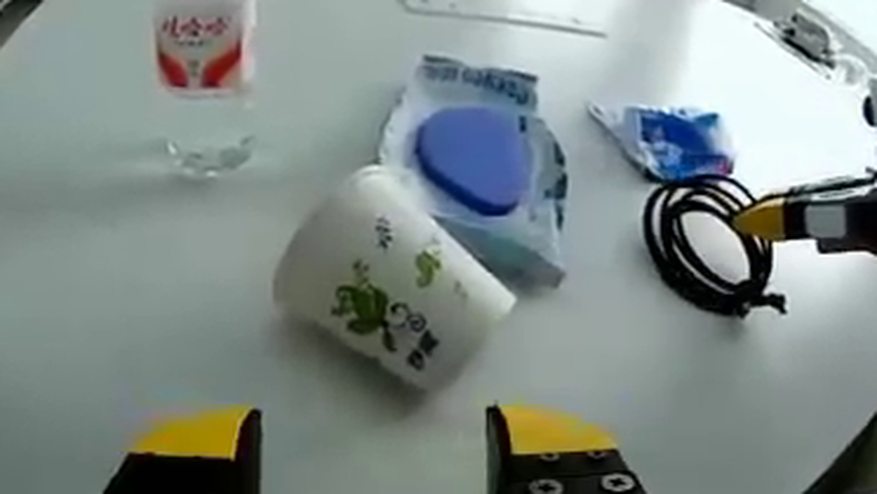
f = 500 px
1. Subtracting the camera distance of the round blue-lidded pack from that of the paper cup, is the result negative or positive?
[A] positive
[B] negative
B
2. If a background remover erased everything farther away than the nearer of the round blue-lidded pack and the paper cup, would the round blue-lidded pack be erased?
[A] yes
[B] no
A
